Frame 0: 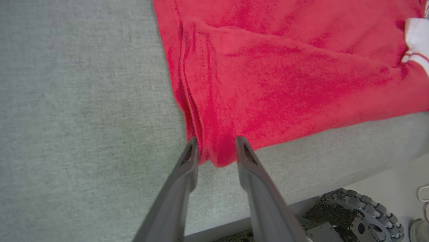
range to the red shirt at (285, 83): 13 cm
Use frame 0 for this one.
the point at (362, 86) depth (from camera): 15 cm
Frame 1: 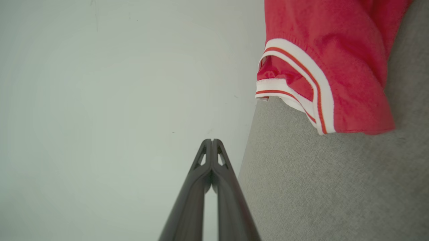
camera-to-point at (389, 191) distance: 12 cm
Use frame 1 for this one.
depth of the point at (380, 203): 12 cm
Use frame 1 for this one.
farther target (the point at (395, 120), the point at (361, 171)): the point at (361, 171)
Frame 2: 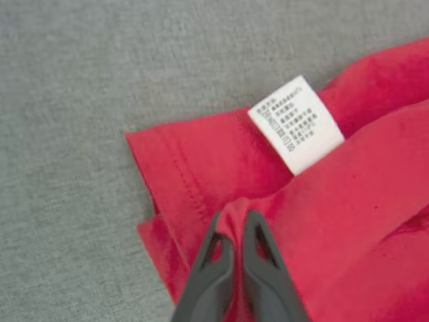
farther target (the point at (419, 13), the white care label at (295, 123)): the point at (419, 13)
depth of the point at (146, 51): 14 cm
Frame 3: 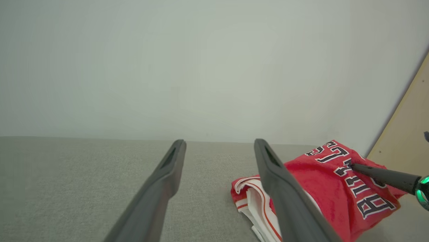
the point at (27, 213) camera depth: 19 cm
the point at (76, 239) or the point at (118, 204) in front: the point at (76, 239)
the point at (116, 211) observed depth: 22 cm
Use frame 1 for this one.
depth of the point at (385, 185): 12 cm
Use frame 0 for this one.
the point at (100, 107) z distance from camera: 10 cm
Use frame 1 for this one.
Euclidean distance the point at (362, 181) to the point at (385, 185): 2 cm
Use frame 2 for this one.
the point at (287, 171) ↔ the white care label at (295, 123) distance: 2 cm
